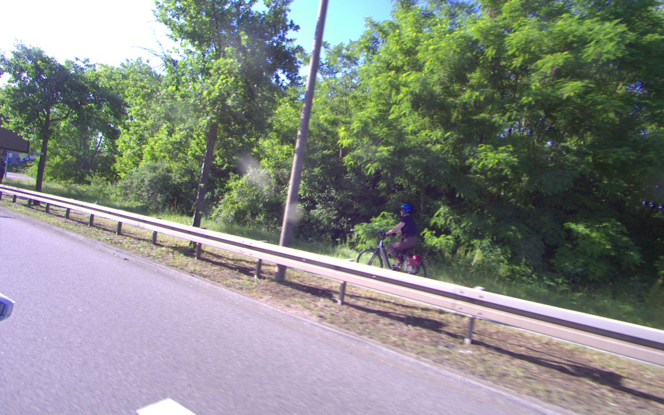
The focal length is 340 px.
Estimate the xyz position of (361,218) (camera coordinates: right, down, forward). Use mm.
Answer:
(1147, 63, 13812)

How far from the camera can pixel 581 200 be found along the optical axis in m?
11.2

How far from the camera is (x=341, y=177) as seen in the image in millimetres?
13489

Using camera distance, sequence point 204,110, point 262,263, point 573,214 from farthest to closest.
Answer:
point 573,214 > point 204,110 > point 262,263

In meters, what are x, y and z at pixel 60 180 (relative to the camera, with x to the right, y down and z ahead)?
(-33.35, -4.26, 41.59)

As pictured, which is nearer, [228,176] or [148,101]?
[148,101]

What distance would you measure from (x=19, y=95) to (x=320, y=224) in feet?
42.9

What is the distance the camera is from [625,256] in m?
10.1

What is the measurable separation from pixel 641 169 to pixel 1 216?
20.2m

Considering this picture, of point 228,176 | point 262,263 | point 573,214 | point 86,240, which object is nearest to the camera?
point 262,263

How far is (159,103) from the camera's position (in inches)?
384

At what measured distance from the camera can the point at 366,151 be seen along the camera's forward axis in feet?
34.8

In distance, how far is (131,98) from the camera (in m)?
10.6

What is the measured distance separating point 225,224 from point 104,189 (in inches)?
824

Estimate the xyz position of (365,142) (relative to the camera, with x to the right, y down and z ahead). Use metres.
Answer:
(1.04, -2.32, 11.11)

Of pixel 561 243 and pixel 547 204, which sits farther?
pixel 547 204

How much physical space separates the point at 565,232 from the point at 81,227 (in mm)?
15316

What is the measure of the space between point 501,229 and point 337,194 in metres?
6.74

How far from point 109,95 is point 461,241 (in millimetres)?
16491

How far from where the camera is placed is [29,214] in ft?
41.8

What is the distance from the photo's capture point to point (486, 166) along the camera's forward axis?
31.5 ft

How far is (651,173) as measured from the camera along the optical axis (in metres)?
8.04

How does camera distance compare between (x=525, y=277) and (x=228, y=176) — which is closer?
(x=525, y=277)
